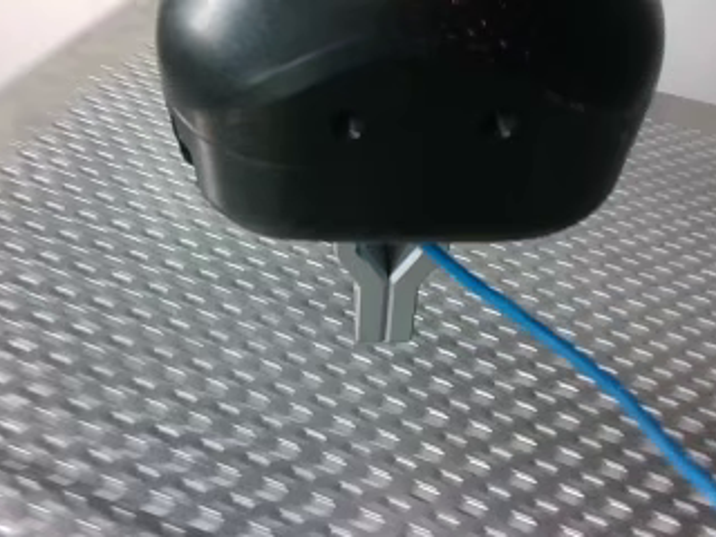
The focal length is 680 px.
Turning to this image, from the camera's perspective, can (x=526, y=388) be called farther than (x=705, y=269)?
No

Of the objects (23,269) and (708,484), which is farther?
(23,269)

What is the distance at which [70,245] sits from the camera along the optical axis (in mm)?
366

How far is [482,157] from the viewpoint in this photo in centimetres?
8.5

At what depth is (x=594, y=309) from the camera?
392mm

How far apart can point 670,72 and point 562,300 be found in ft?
1.176

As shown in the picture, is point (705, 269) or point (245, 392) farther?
point (705, 269)

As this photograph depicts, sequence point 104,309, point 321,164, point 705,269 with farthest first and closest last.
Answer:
point 705,269 → point 104,309 → point 321,164

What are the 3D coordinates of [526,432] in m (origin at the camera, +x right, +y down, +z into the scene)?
(0.078, 0.076, 0.317)

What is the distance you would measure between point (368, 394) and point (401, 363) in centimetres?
2.8

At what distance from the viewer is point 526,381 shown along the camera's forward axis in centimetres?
34.5

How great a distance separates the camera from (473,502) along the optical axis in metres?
0.286

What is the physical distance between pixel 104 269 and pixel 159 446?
11.6 centimetres

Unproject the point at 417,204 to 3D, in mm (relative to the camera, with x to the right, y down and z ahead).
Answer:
(8, -8, 89)

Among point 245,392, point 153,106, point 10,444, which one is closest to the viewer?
point 10,444

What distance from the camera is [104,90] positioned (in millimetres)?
496

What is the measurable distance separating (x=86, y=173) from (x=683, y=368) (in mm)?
362

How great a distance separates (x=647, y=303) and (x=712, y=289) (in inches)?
2.01

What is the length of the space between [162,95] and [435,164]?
18.11 inches

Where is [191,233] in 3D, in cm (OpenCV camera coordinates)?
(-9.6, -2.0, 38.8)

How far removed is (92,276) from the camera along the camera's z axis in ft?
1.152

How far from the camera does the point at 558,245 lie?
43.5cm

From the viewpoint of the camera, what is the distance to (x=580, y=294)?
1.315 feet
